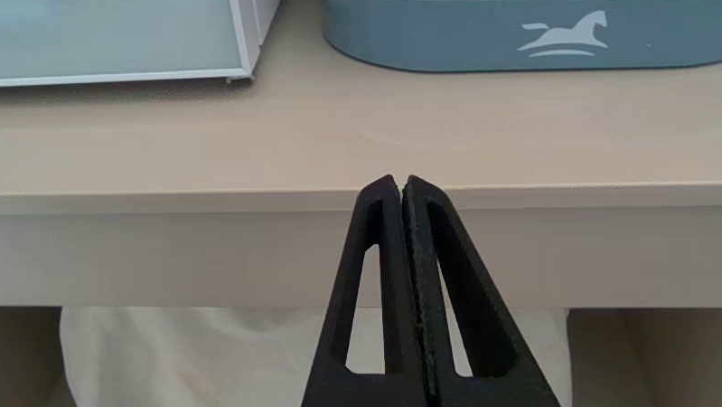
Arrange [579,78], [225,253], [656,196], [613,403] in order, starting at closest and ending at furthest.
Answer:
[656,196]
[225,253]
[579,78]
[613,403]

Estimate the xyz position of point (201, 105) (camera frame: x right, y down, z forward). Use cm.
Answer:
(-10.5, -6.4, 38.6)

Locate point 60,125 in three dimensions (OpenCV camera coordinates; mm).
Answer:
(-194, -50, 375)

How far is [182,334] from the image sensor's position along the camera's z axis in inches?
21.79

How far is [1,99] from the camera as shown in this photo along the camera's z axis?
1.332 feet

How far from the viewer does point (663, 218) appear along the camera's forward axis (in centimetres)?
31.4

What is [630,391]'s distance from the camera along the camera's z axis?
29.28 inches

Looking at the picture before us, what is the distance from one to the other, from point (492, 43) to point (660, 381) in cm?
54.1

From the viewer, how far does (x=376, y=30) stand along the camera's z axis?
40.1cm

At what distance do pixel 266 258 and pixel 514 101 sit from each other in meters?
0.182

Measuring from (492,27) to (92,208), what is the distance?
0.876 ft

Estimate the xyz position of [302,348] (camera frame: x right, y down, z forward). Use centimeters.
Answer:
(-5.5, 13.5, 53.8)

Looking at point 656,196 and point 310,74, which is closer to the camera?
point 656,196

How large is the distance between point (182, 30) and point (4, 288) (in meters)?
0.203

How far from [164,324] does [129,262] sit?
21.3cm

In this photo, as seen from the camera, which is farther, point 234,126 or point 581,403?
point 581,403

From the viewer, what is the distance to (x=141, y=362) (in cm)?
57.7

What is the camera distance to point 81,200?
1.042 ft

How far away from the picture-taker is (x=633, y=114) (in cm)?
35.2

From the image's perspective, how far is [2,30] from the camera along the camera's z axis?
36.9 centimetres

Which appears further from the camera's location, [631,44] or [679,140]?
[631,44]

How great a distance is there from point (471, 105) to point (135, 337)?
0.394 meters

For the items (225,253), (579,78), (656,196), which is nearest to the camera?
(656,196)
